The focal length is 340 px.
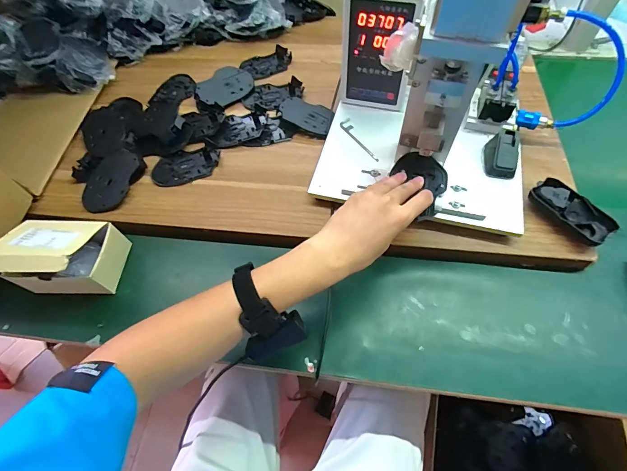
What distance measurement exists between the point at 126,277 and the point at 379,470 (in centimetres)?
46.4

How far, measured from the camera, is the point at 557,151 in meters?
0.55

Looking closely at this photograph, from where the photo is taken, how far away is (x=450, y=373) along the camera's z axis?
43.7 cm

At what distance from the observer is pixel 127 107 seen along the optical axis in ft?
2.13

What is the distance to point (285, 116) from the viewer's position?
59.9 cm

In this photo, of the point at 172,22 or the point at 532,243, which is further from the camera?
the point at 172,22

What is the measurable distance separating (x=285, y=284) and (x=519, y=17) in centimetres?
31.4

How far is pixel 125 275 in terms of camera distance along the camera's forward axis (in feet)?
1.71

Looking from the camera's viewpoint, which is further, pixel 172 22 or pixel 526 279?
pixel 172 22

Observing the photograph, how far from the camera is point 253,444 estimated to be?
1.784 ft

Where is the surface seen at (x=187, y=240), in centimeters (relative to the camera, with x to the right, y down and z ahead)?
(-20.4, 0.8, 55.2)

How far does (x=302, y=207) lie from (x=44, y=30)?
626mm

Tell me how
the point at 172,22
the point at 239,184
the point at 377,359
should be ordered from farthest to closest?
the point at 172,22, the point at 239,184, the point at 377,359

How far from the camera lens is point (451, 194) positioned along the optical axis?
48.1 centimetres

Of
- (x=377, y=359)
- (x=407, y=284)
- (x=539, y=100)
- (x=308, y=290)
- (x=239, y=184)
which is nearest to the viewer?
(x=308, y=290)

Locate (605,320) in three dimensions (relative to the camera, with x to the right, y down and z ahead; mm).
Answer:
(379, 110, 441)

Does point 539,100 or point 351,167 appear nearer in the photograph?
point 351,167

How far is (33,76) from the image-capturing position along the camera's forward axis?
627 mm

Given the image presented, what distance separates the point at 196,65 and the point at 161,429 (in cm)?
107.5

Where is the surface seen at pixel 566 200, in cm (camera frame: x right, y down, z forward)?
(35.2, -4.9, 47.3)

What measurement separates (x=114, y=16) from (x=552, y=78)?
95.9 centimetres

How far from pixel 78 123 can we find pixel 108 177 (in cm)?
19.1

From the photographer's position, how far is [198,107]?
0.65 meters
